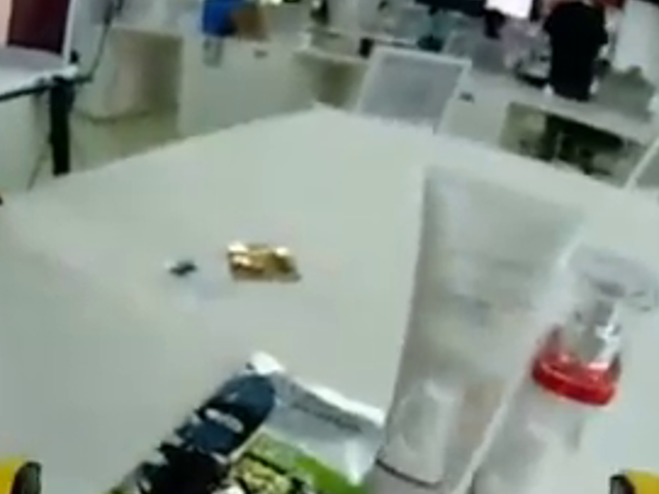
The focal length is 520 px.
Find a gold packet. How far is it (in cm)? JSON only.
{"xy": [254, 261], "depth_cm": 49.6}
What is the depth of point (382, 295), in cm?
46.9
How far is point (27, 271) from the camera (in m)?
0.422
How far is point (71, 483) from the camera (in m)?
0.239
